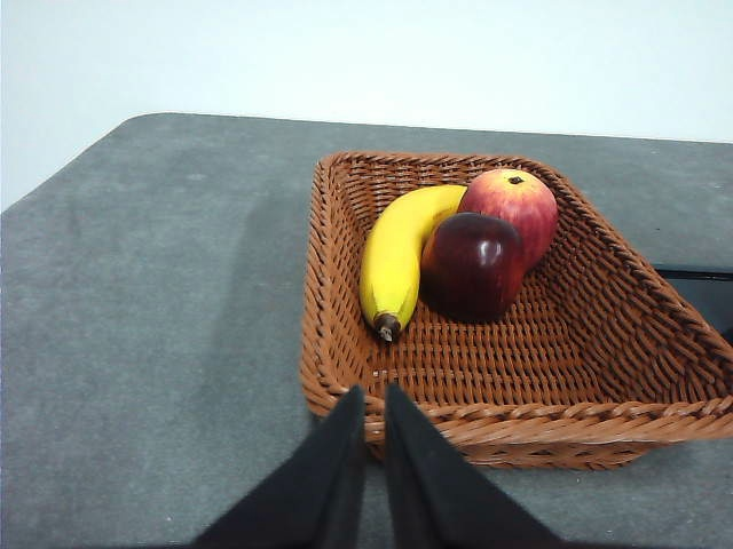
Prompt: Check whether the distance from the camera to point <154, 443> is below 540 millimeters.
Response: Yes.

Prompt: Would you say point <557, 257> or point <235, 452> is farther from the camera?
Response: point <557, 257>

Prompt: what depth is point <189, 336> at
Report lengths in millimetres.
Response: 325

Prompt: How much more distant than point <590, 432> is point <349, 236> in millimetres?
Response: 176

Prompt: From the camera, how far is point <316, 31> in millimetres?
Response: 664

